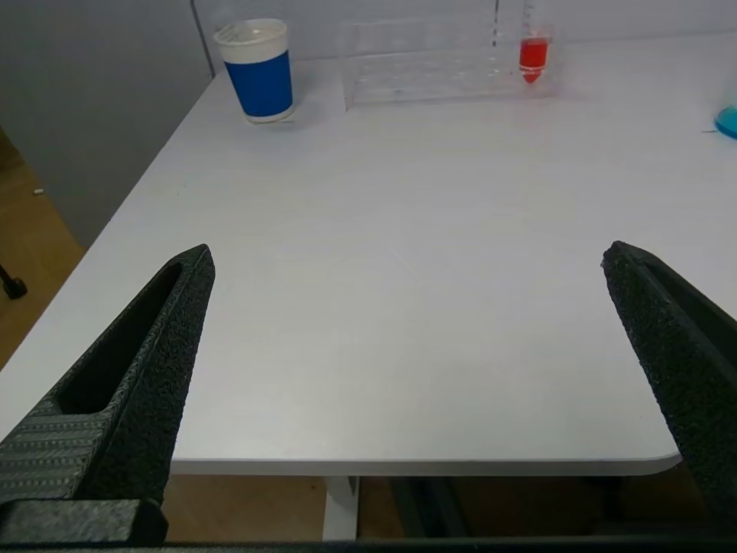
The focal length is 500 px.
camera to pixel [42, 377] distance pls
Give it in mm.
328
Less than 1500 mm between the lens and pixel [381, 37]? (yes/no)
yes
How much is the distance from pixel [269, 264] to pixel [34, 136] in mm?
778
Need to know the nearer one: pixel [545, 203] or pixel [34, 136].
pixel [545, 203]
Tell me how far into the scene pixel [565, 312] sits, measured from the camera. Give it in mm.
319
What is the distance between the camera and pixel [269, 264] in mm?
385
